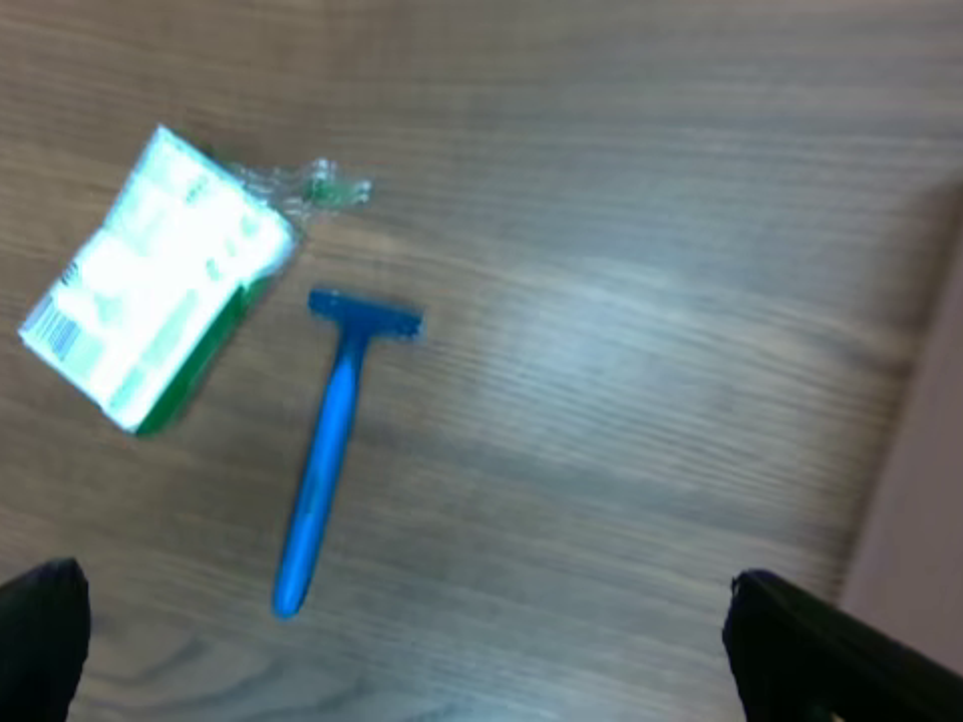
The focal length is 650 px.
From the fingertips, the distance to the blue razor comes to 0.14 m.
